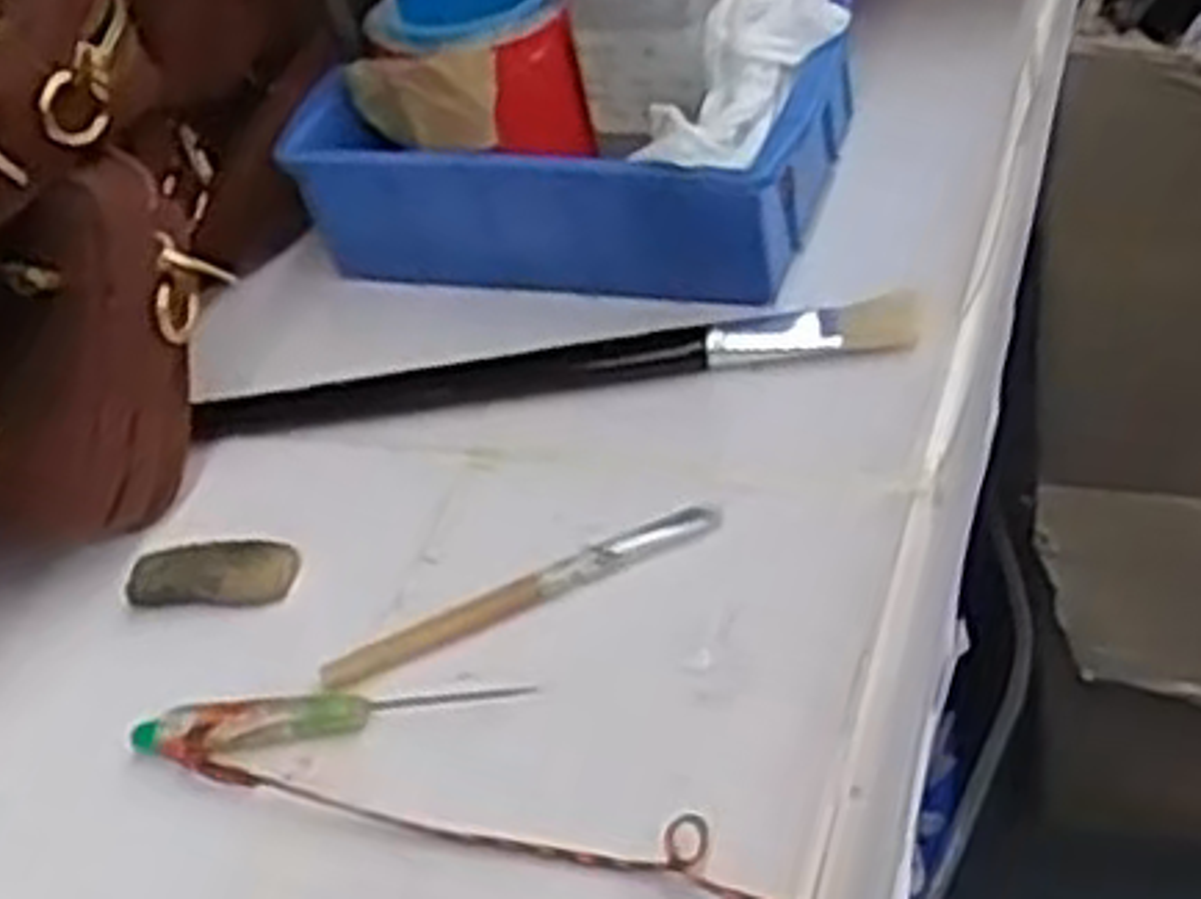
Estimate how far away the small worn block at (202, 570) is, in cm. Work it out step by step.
Endpoints: (128, 574), (299, 572)
Actual size ≈ 5.5 cm
Size in the image = √((299 − 128)² + (574 − 572)²) = 171 px
Focal length ≈ 1700 px
Distance = focal length × actual size / size in the image = 1700 × 5.5 / 171 = 54.7 cm
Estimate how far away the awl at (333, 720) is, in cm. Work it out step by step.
Endpoints: (137, 722), (539, 691)
Actual size ≈ 11.7 cm
Size in the image = √((539 − 137)² + (722 − 691)²) = 403 px
Distance = focal length × actual size / size in the image = 1700 × 11.7 / 403 = 49.4 cm
